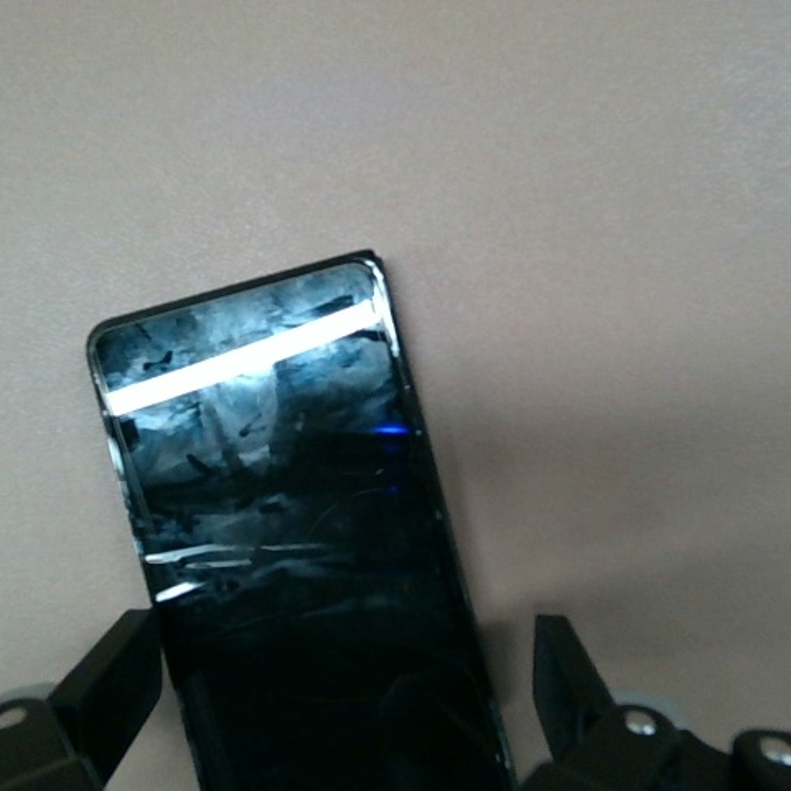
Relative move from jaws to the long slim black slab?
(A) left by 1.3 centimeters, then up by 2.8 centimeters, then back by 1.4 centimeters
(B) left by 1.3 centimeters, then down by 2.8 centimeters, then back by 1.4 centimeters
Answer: (A) left by 1.3 centimeters, then up by 2.8 centimeters, then back by 1.4 centimeters
